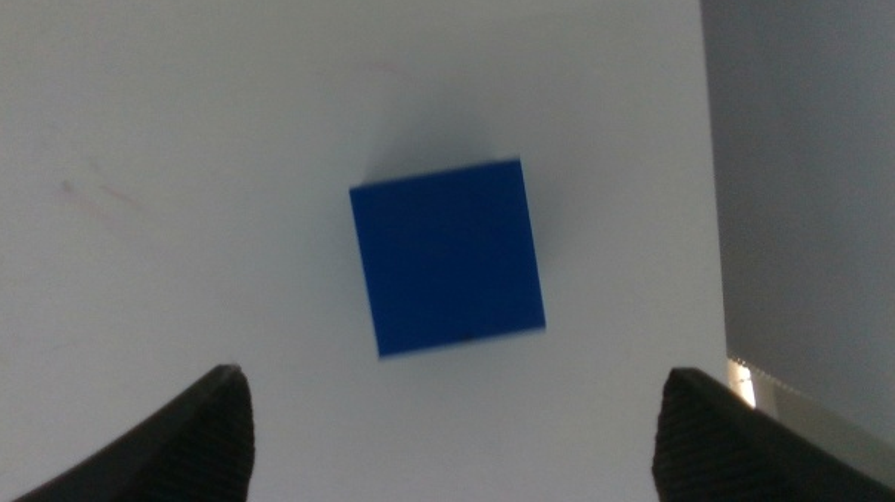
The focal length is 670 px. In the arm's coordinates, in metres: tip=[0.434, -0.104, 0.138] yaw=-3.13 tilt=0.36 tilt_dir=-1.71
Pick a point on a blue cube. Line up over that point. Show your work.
Blue cube: pixel (448, 255)
Where the gripper would land: (427, 351)
Gap right in the image ≈ 0.005 m
Gap up in the image ≈ 0.027 m
Image right, in the arm's axes = (cos(yaw), sin(yaw)) = (cos(-3.13), sin(-3.13)) = (-1.000, -0.012)
Image up, in the arm's axes = (-sin(yaw), cos(yaw)) = (0.012, -1.000)
Move = gap right × image right + gap up × image up = 0.005 × (-1.000, -0.012) + 0.027 × (0.012, -1.000) = (-0.005, -0.027) m
Target = tip + move = (0.434, -0.104) + (-0.005, -0.027) = (0.429, -0.131) m
Distance to move = √((-0.005)² + (-0.027)²) = 0.027 m
Lined up before moving (within 0.02 m)? 0.027 ≥ 0.02, so no
